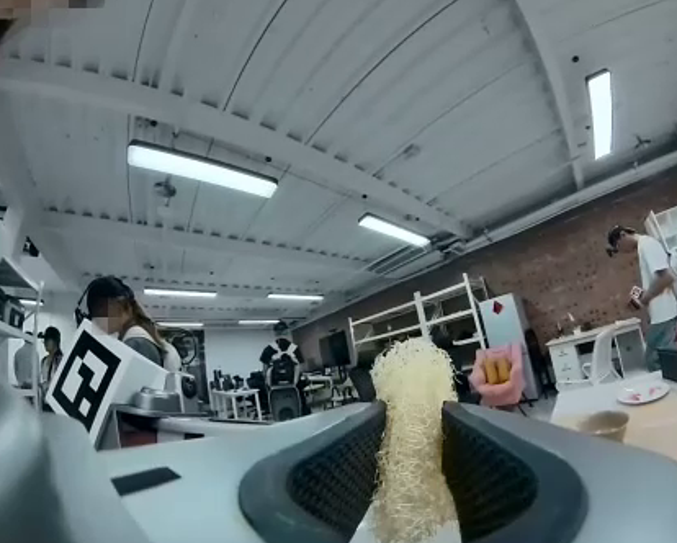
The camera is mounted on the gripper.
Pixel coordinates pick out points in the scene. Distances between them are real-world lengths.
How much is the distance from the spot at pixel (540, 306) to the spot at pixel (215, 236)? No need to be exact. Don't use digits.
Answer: four hundred eighty-six centimetres
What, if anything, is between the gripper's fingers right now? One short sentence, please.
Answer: The gripper is holding a pale yellow, stringy block that looks like dried noodles.
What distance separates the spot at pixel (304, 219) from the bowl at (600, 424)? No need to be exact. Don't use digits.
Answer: three hundred forty-two centimetres
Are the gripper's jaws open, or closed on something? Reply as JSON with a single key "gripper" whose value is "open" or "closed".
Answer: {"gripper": "closed"}
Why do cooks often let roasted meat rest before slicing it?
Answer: Resting lets the meat hold on to more of its juices when it is cut.
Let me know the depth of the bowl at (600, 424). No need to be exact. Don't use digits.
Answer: twenty-seven centimetres
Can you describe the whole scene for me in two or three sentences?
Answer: This is a wide-angle view of a workshop-like room with a white ribbed ceiling, long bright lights and a brick wall on the right. Several people are standing around, and there are white shelves, tables and a pink container with yellow items in it. In the foreground, dark gripper fingers hold a pale yellow, stringy block.
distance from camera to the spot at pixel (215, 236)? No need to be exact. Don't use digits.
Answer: three hundred fifty-one centimetres
